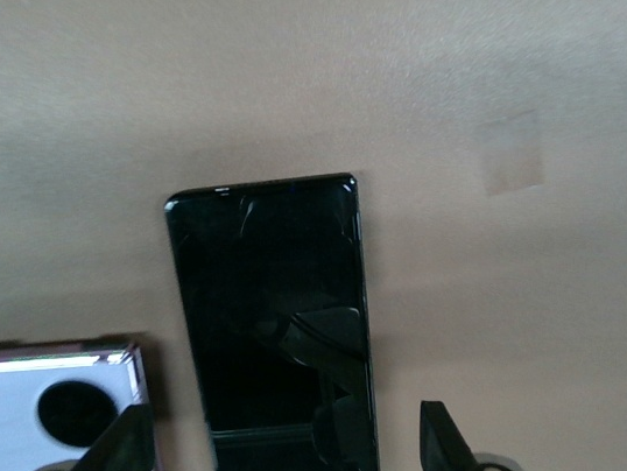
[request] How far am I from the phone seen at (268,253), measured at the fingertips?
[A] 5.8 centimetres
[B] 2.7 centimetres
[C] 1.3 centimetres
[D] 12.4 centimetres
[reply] A
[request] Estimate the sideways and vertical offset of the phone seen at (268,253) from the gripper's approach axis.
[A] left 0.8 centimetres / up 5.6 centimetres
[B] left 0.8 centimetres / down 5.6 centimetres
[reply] A
